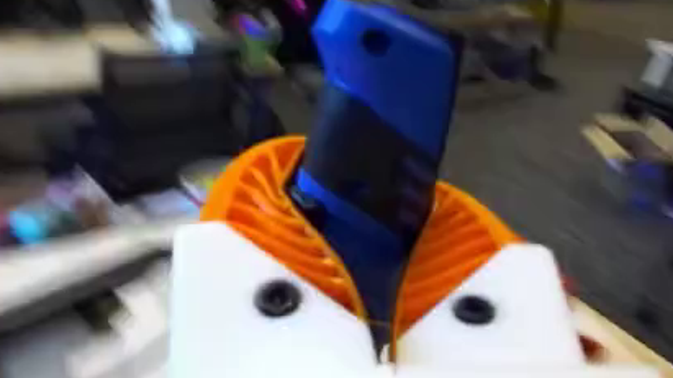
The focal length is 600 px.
1. Depth order question: does point (x=516, y=36) come after point (x=383, y=141) going away from the camera? Write 1 for yes and 0 for no.
1
2. How far off is point (x=655, y=30) from whoever took this picture?
From the lens, point (x=655, y=30) is about 5.69 meters away.
3. How far from the camera would you say point (x=575, y=105) is?
Point (x=575, y=105) has a depth from the camera of 4.86 meters.
4. i need the depth for point (x=552, y=144)
The z-distance from the camera to point (x=552, y=144) is 4.00 meters.
